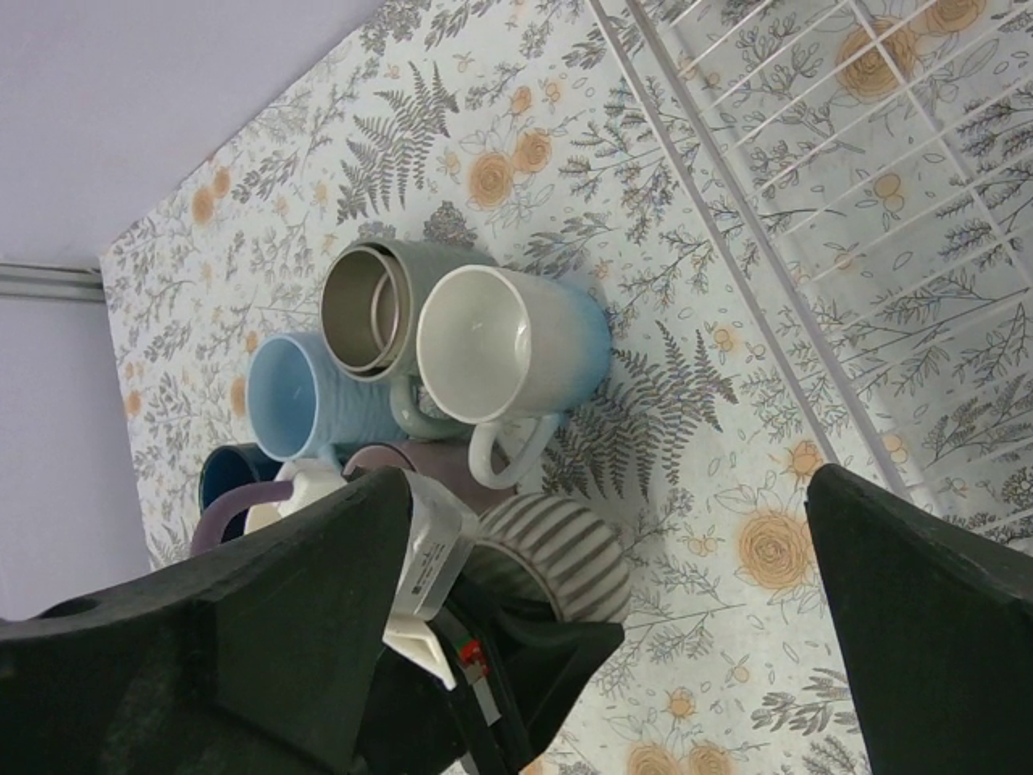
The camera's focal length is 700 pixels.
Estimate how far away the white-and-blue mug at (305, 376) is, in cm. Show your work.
True size ≈ 9.2 cm
Edge pixels: (288, 332), (338, 455)
Size in pixels = √((338 − 288)² + (455 − 332)²) = 133 px
Distance from the camera = focal length × true size ÷ size in pixels = 700 × 9.2 ÷ 133 = 48.4 cm
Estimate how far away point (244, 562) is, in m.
0.091
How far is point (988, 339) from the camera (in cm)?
33.0
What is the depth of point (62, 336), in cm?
82.5
